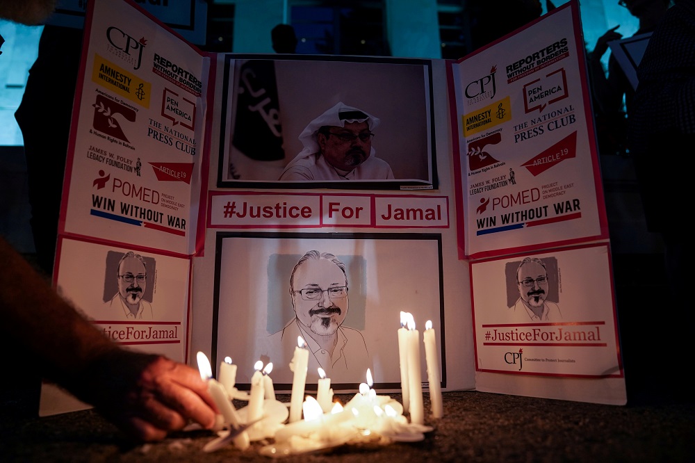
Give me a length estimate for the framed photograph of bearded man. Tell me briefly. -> Approximately 48.1 cm.
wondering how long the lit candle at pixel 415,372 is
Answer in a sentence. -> I'd guess 17.0 cm.
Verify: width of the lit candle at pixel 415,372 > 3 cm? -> No.
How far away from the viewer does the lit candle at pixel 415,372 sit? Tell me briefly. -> Roughly 86.9 cm.
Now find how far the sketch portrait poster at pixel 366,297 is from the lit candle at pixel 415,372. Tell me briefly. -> Somewhere around 32.7 cm.
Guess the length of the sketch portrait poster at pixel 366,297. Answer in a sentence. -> It comes to about 48.9 cm.
